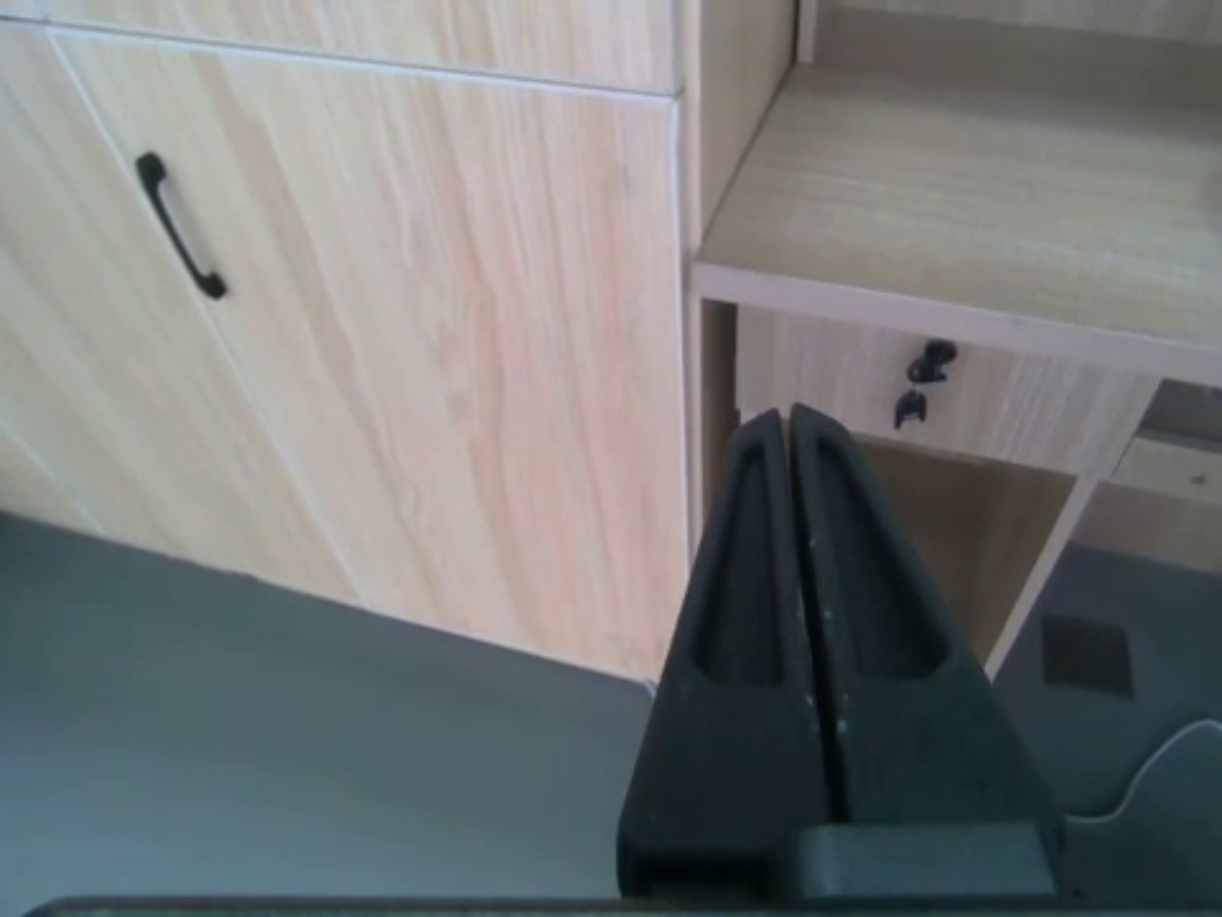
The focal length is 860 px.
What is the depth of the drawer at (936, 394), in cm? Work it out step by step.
Actual size ≈ 26.4 cm
Endpoints: (740, 359), (1133, 429)
Size in the image = √((1133 − 740)² + (429 − 359)²) = 399 px
Distance from the camera = focal length × actual size ÷ size in the image = 860 × 26.4 ÷ 399 = 56.9 cm
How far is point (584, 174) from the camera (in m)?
0.510
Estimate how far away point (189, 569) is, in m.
1.111
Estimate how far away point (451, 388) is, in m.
0.683
